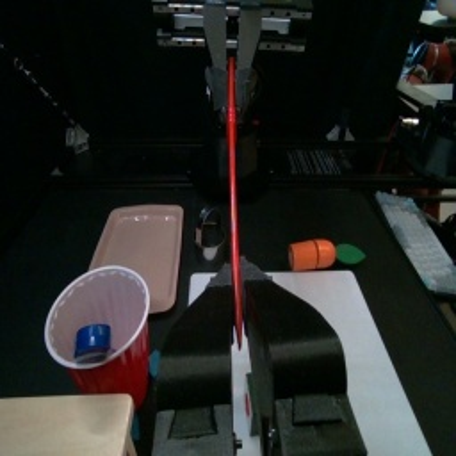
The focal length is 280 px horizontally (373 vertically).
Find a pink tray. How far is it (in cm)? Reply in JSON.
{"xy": [143, 241], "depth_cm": 50.5}
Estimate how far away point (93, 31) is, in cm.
71.7
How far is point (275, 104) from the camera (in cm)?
83.0
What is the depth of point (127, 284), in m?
0.298
